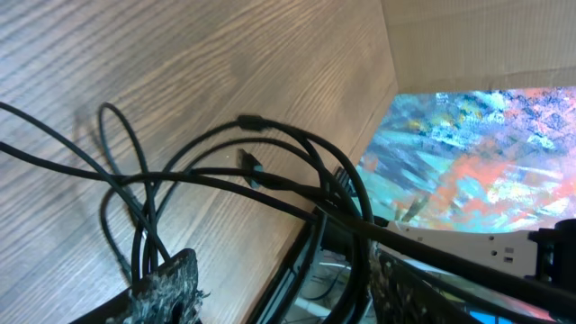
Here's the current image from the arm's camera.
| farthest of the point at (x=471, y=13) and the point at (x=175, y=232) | the point at (x=471, y=13) |
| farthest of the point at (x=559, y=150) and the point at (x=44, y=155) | the point at (x=559, y=150) |
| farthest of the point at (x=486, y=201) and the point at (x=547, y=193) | the point at (x=486, y=201) |
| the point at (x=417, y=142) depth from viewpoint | 103.2 cm |
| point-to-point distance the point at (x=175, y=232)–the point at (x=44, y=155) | 15.5 cm |
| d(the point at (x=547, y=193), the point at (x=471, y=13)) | 64.0 cm |
